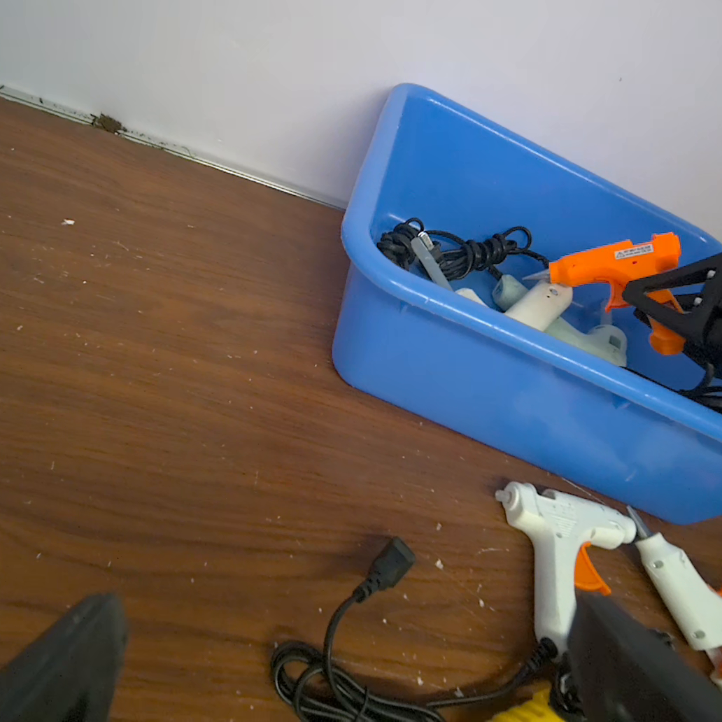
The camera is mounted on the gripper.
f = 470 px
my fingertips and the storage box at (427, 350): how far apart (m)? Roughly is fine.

0.22 metres

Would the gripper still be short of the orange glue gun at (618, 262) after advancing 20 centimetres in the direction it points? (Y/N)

Y

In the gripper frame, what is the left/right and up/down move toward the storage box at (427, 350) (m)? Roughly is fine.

right 0.06 metres, down 0.06 metres

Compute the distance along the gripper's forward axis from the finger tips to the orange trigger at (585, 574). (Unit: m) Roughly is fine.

0.16 metres

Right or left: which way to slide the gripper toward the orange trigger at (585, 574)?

right

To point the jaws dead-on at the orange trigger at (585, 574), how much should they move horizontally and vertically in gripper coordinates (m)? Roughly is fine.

right 0.17 metres, down 0.20 metres

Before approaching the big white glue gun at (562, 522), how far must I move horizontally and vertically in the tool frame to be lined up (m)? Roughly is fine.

right 0.16 metres, down 0.17 metres

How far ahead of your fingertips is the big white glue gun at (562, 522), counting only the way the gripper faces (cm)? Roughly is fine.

18 centimetres

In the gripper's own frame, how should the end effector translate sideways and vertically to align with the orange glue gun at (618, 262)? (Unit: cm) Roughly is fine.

right 24 centimetres, down 4 centimetres

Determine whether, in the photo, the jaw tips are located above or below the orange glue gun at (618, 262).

below

